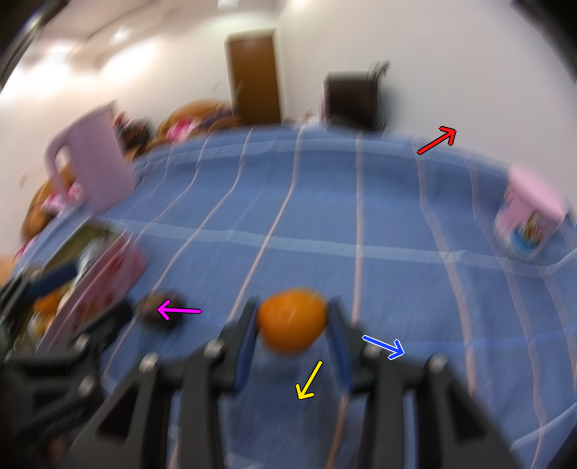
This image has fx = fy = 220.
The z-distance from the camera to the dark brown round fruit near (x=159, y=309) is 13.5 cm.
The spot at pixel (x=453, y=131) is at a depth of 76.9 cm.
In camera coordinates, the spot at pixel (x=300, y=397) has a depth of 10.9 cm.
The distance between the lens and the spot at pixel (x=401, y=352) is 11.9 cm.
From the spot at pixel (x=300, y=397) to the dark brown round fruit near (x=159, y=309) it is 11.2 cm.
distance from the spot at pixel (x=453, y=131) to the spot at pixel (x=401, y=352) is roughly 118.5 cm
